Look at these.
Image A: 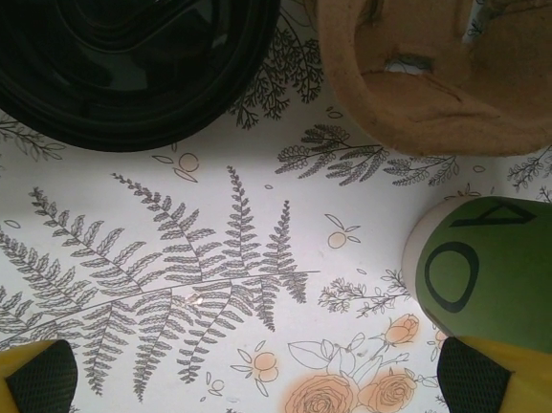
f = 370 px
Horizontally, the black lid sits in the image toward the left.
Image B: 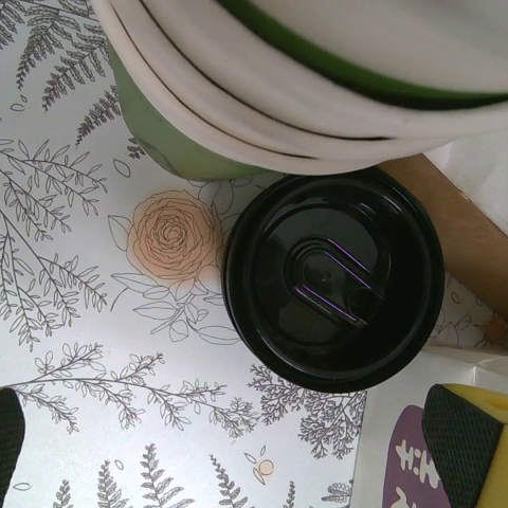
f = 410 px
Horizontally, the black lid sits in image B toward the right.
